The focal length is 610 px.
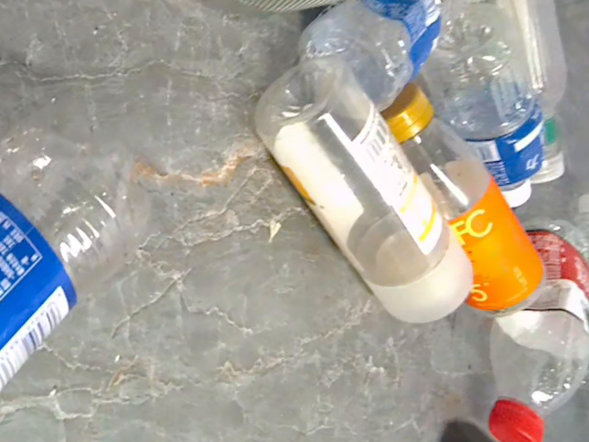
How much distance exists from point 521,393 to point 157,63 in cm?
36.0

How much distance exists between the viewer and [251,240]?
351 mm

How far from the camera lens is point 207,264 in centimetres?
32.5

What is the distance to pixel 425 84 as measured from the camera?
46.5 centimetres

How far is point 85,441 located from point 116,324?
0.047 meters

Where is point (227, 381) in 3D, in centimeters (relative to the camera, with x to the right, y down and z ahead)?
(-3.8, 7.5, 33.5)

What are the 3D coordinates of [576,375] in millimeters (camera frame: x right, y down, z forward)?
(187, 95, 532)

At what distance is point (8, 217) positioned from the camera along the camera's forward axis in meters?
0.185

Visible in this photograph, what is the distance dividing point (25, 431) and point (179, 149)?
141 millimetres

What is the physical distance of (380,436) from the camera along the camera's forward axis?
439 millimetres

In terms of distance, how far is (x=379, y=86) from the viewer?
361mm

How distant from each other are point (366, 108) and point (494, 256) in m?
0.157

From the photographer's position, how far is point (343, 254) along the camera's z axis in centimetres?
41.6

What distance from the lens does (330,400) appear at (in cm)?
40.1

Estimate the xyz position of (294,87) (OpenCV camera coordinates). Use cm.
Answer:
(-0.2, -7.1, 35.1)

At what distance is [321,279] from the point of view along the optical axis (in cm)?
39.9

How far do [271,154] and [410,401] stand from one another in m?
0.202

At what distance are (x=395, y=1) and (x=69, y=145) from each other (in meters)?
0.212
